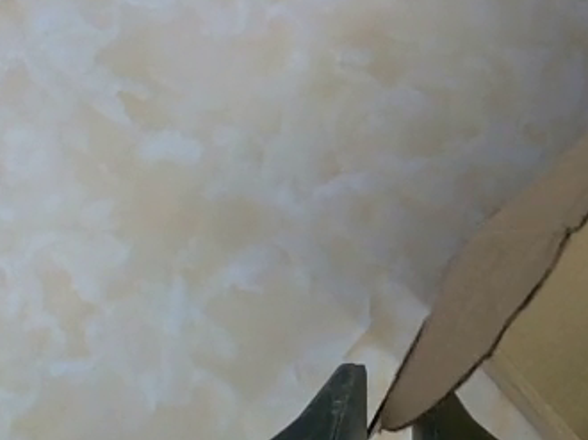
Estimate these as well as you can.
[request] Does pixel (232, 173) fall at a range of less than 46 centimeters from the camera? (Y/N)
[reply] Y
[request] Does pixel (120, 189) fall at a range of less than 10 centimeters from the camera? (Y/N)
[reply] N
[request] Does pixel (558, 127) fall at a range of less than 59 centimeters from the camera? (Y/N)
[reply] Y
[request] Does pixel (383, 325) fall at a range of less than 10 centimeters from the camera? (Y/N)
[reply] N
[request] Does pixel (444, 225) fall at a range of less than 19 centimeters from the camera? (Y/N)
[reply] N
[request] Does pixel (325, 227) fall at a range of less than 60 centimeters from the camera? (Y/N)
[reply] Y
